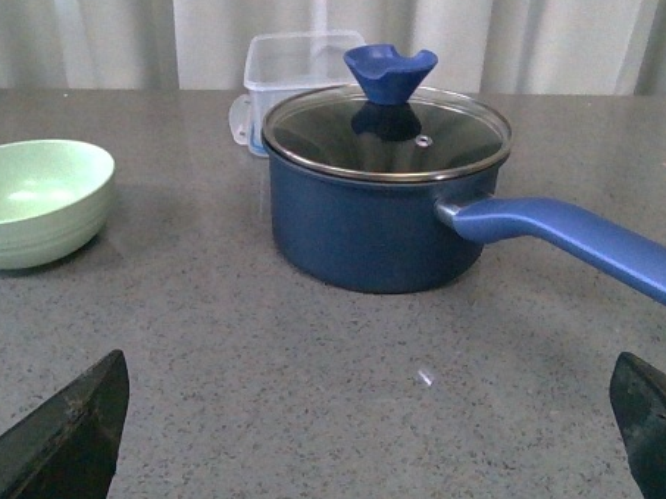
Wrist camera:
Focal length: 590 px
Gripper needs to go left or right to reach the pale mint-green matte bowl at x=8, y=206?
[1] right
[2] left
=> 2
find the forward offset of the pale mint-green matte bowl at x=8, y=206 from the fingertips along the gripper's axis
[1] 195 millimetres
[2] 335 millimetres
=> 2
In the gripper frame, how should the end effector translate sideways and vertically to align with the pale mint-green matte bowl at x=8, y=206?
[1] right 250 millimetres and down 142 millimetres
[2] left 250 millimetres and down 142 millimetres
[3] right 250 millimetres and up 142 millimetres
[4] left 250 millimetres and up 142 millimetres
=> 2
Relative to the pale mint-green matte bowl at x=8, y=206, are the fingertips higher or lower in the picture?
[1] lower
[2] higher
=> 1
